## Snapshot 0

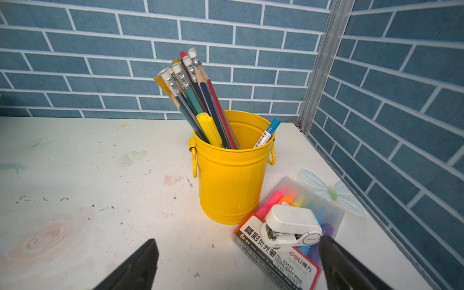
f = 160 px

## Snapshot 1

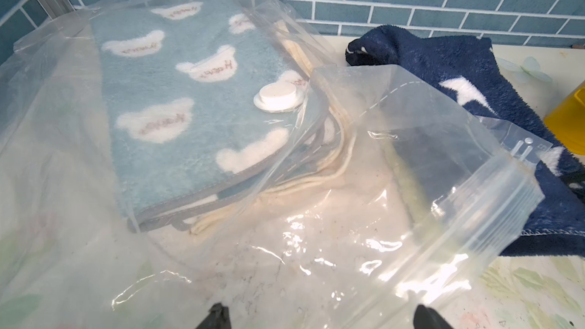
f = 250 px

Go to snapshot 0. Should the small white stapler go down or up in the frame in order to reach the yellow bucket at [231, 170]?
Up
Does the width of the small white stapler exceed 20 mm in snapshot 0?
Yep
